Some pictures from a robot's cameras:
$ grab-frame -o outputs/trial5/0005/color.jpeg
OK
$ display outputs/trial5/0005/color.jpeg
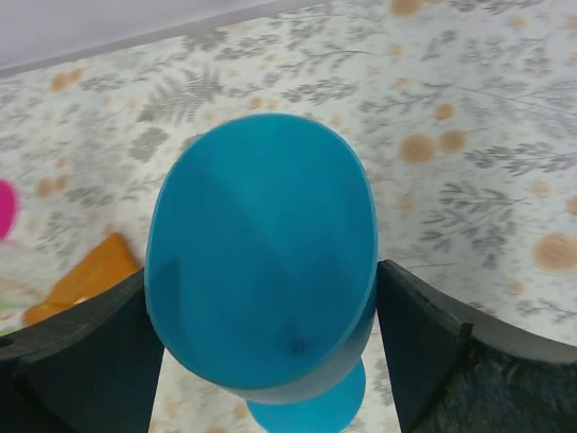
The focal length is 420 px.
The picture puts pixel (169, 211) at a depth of 13.6 centimetres.
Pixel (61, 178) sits 69.6 centimetres from the camera.
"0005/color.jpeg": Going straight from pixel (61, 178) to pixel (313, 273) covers 66.8 centimetres.
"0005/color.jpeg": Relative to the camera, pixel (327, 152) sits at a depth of 14.3 centimetres.
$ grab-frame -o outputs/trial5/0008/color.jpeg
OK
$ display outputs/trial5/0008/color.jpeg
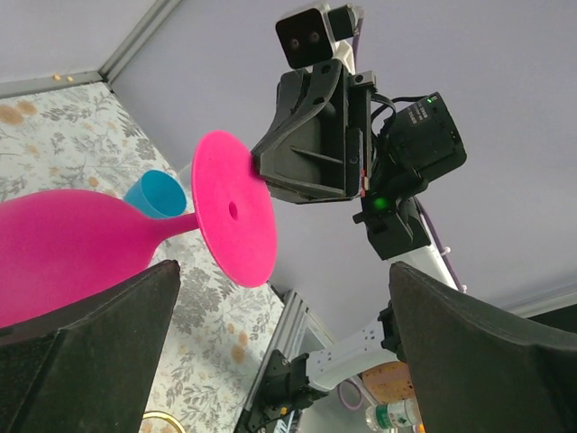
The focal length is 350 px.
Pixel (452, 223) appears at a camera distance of 80.8 centimetres.
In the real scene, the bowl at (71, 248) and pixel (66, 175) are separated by 54.4 centimetres, point to point.
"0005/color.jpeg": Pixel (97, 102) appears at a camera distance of 70.4 centimetres.
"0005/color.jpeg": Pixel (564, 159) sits 44.6 centimetres from the camera.
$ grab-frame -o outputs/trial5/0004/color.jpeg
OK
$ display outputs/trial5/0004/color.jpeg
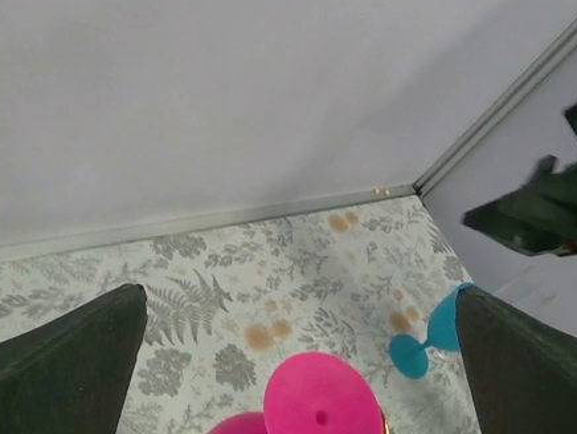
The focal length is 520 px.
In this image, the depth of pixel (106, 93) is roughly 50.9 centimetres.
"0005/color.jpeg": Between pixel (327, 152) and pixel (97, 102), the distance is 68.1 centimetres.
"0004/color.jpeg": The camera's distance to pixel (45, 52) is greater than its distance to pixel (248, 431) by 9.9 centimetres.
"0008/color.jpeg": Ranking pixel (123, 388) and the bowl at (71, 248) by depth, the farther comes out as the bowl at (71, 248).
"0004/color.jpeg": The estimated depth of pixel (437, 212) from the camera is 112.6 centimetres.
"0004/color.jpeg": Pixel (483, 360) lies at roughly 12.5 centimetres from the camera.
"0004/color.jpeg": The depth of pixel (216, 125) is 63.3 centimetres.
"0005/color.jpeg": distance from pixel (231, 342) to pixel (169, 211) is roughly 5.4 centimetres
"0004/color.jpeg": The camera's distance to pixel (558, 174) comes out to 41.4 centimetres.
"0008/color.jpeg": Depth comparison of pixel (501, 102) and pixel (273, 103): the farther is pixel (273, 103).
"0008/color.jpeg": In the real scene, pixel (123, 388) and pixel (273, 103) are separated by 75.6 centimetres, point to point.
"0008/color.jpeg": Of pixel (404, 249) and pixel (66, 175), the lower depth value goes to pixel (404, 249).
